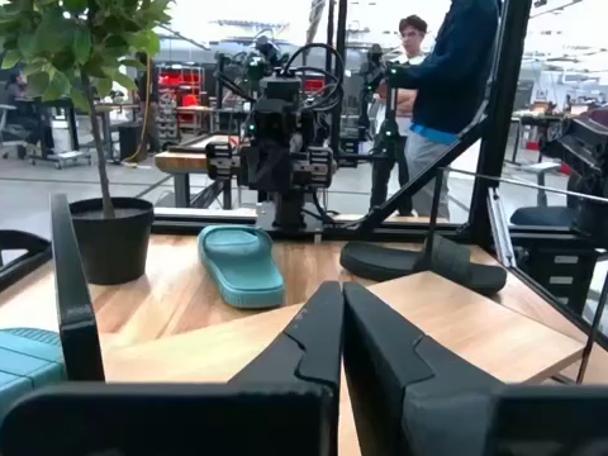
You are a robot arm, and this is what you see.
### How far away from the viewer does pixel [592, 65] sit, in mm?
~3458 millimeters

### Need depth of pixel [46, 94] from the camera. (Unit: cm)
~45.6 centimeters

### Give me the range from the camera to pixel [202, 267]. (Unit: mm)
~627 millimeters

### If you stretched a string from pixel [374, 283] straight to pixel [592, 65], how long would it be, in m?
~4.002 meters

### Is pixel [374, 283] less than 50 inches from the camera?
yes

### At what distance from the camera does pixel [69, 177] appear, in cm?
~476.4 centimeters

